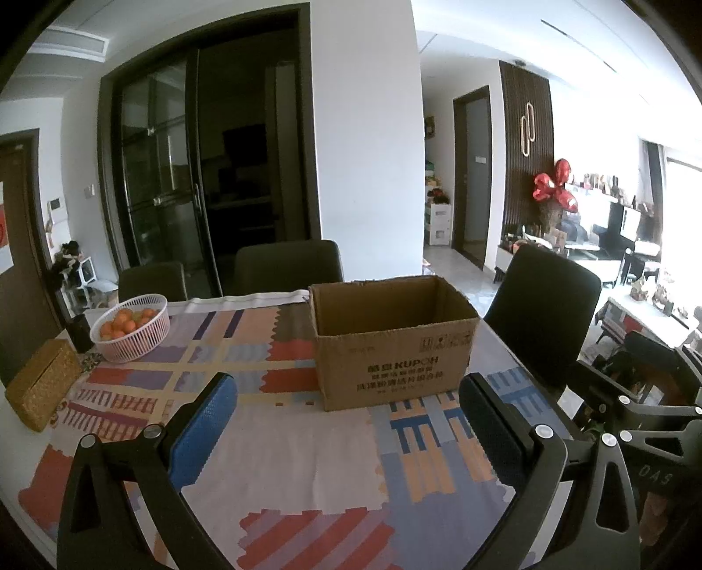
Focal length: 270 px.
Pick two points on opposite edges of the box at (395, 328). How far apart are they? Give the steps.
True size ≈ 20.2 cm
Edges: (391, 279), (403, 399)
Size in the image = √((403 − 391)² + (399 − 279)²) = 121 px
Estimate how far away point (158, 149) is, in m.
1.250
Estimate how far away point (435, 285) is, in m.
0.470
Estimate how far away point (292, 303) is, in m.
0.725
